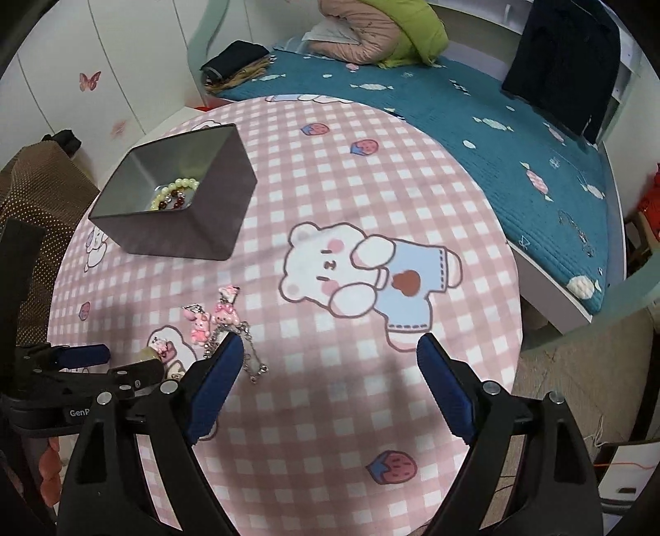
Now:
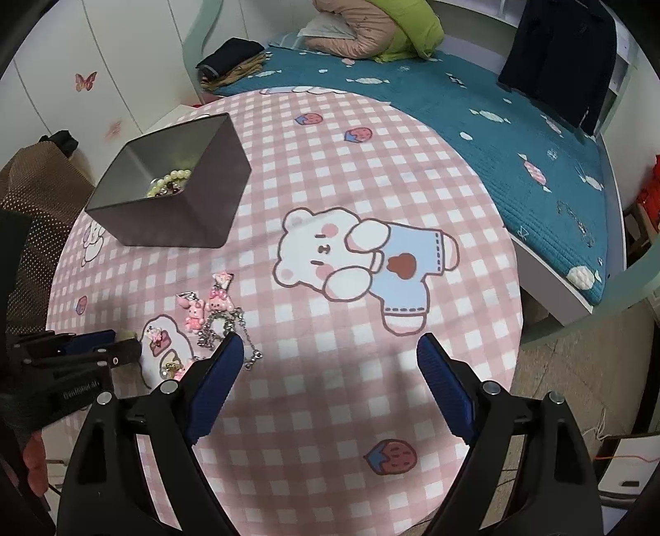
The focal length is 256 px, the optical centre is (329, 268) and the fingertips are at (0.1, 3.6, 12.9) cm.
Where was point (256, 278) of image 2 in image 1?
[262, 292]
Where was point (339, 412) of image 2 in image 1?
[343, 425]
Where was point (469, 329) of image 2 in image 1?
[470, 345]
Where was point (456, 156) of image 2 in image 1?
[461, 170]
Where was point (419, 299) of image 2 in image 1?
[422, 317]
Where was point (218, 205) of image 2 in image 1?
[223, 217]
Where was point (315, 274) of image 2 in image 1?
[321, 290]
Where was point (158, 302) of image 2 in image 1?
[163, 312]
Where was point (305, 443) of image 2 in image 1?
[310, 454]
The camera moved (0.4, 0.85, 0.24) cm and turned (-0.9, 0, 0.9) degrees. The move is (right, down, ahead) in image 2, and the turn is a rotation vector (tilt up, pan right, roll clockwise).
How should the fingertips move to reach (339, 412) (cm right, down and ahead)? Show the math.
Same point in image 1: (343, 425)
Lens distortion: too large to triangulate
Depth by eye ≈ 13.7 cm
Right of the camera ≈ 0.6 cm
Down from the camera ≈ 8.8 cm
Offset = (right, down, depth) - fingertips = (0.6, 8.8, 13.7) - (0.1, 3.6, 12.9) = (0.5, 5.2, 0.8) cm
Between the fingers? no
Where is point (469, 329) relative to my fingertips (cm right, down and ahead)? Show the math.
Same point in image 1: (470, 345)
Lens distortion: too large to triangulate
Depth by eye ≈ 15.0 cm
Right of the camera ≈ 9.4 cm
Down from the camera ≈ 4.1 cm
Offset = (right, down, depth) - fingertips = (9.4, 4.1, 15.0) - (0.1, 3.6, 12.9) = (9.3, 0.5, 2.1) cm
Between the fingers? no
